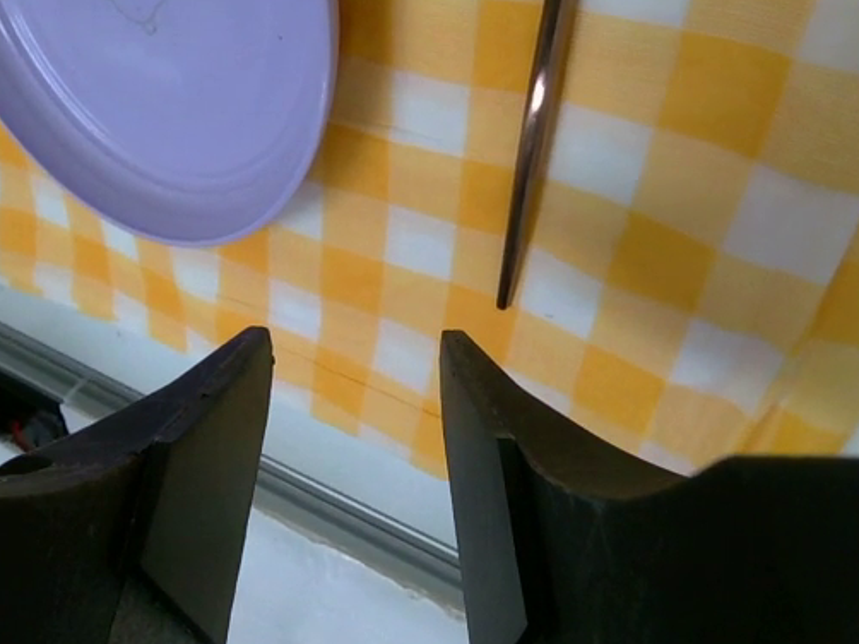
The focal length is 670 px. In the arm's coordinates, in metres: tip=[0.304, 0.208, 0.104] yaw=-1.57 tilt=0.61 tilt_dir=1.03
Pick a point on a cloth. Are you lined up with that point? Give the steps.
Cloth: pixel (712, 305)
Where the gripper would land if it went straight down: (501, 193)
Gap right in the image ≈ 0.066 m
Gap up in the image ≈ -0.015 m
Image right, in the arm's axes = (cos(yaw), sin(yaw)) = (cos(-1.57), sin(-1.57)) = (0.001, -1.000)
Image up, in the arm's axes = (-sin(yaw), cos(yaw)) = (1.000, 0.001)
Move = gap right × image right + gap up × image up = 0.066 × (0.001, -1.000) + (-0.015) × (1.000, 0.001) = (-0.015, -0.066) m
Goal = tip + move = (0.304, 0.208) + (-0.015, -0.066) = (0.289, 0.142) m
Length of the move = √((-0.015)² + (-0.066)²) = 0.068 m
Lined up (within 0.02 m)? 0.068 ≥ 0.02, so no
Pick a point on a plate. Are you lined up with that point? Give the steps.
Plate: pixel (134, 4)
Where the gripper would land if it went straight down: (501, 193)
Gap right in the image ≈ -0.146 m
Gap up in the image ≈ 0.042 m
Image right, in the arm's axes = (cos(yaw), sin(yaw)) = (cos(-1.57), sin(-1.57)) = (0.001, -1.000)
Image up, in the arm's axes = (-sin(yaw), cos(yaw)) = (1.000, 0.001)
Move = gap right × image right + gap up × image up = -0.146 × (0.001, -1.000) + 0.042 × (1.000, 0.001) = (0.042, 0.146) m
Goal = tip + move = (0.304, 0.208) + (0.042, 0.146) = (0.346, 0.354) m
Length of the move = √(0.042² + 0.146²) = 0.152 m
Lined up (within 0.02 m)? 0.152 ≥ 0.02, so no
